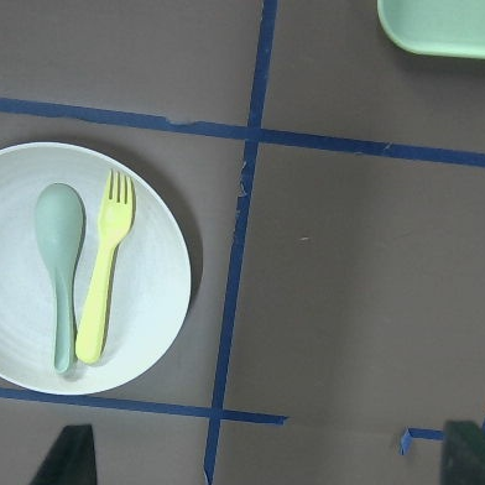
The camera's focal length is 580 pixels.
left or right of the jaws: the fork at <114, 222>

left

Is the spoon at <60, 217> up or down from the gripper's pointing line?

up

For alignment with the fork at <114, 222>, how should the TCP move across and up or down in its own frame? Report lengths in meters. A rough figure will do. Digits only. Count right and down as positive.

(-0.10, -0.04)

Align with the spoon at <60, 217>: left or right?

left

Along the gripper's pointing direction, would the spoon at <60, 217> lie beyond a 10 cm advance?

yes

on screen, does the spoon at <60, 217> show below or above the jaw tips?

above

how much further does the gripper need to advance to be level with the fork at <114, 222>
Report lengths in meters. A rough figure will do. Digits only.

0.29

